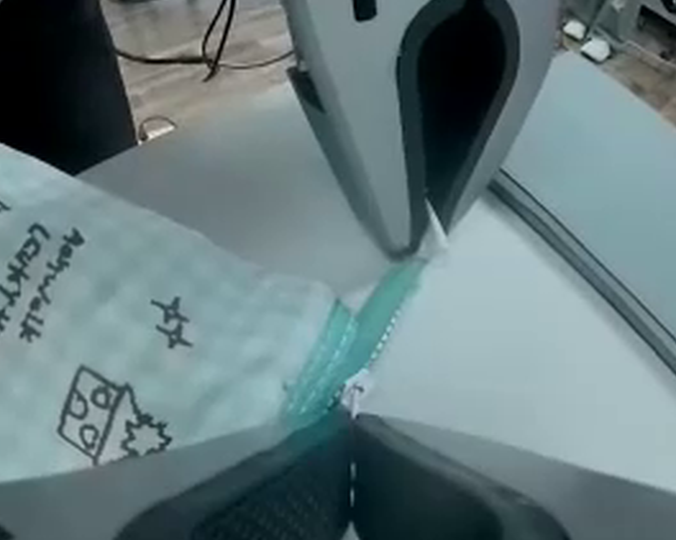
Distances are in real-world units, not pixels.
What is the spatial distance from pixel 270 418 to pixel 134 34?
2142 mm

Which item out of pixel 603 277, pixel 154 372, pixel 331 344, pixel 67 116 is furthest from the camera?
pixel 67 116

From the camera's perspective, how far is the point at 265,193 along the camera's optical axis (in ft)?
0.539

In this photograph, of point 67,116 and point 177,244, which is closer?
point 177,244

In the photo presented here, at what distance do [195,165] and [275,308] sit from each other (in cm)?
9.4

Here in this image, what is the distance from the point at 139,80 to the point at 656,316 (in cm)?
181.5

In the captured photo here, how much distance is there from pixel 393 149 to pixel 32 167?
12.0 cm

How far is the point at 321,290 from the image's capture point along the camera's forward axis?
0.404 feet

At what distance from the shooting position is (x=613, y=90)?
197mm

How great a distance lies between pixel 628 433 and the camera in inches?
4.72

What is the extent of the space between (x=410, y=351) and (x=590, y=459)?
0.076 metres

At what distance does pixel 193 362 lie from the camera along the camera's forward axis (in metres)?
0.099

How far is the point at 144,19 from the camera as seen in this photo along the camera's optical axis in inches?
64.85

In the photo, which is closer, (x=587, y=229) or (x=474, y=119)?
(x=474, y=119)

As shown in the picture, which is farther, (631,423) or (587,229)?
(587,229)

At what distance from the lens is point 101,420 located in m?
0.088

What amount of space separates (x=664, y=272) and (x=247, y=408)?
0.564 ft

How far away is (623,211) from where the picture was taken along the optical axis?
0.499ft

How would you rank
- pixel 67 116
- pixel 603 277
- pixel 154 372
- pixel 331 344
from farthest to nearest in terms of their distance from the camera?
pixel 67 116 → pixel 603 277 → pixel 331 344 → pixel 154 372

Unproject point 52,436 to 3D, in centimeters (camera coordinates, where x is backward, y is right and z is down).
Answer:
(-8.5, -7.2, 4.4)

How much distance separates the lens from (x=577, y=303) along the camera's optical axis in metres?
0.145

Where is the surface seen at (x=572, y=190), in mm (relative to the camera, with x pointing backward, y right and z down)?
(-156, 107, -34)

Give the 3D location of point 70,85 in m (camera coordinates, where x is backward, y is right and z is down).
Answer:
(-0.226, -0.193, -0.125)
